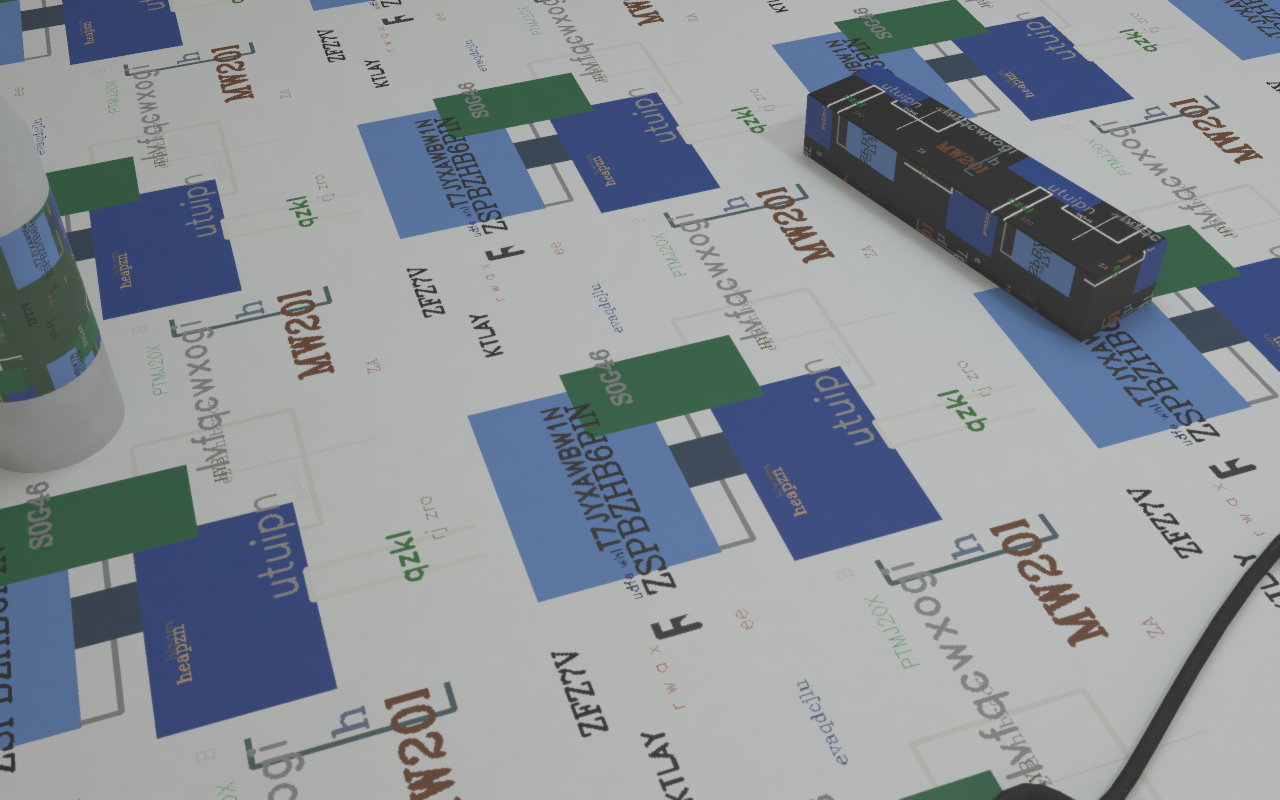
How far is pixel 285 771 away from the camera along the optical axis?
0.512m

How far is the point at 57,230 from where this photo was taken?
0.572 metres

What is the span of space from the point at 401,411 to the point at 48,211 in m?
0.163

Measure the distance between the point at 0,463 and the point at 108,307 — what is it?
106 mm

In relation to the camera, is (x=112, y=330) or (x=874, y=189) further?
(x=874, y=189)

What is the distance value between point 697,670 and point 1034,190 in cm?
29.4

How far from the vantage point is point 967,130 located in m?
0.728

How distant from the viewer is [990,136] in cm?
72.4

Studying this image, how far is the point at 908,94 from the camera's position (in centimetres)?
75.2

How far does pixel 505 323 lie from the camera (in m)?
0.684

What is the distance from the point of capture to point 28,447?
608mm

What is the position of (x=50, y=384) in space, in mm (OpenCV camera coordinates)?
(-233, -6, 592)

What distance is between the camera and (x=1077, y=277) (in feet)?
2.139

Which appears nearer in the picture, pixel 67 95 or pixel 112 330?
pixel 112 330

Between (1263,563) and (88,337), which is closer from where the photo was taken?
(1263,563)

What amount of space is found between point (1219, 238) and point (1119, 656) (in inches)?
10.64

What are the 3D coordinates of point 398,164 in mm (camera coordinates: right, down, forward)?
(-126, -123, 779)
